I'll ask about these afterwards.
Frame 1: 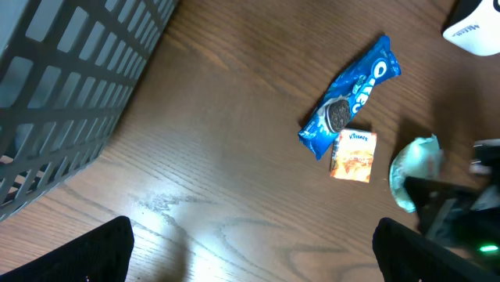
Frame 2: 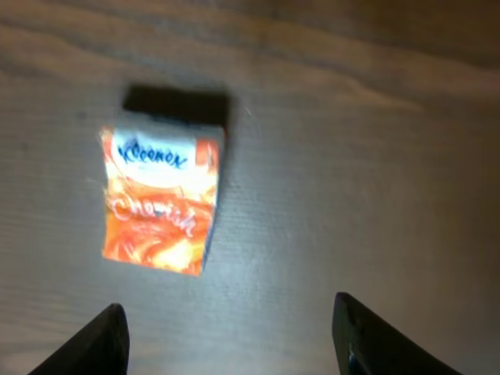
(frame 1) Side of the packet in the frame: right.
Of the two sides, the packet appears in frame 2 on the left.
